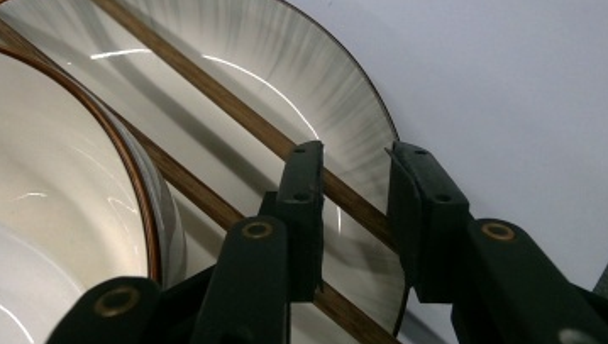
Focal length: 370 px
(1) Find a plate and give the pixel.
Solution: 246,49
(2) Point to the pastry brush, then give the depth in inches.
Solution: no pastry brush visible
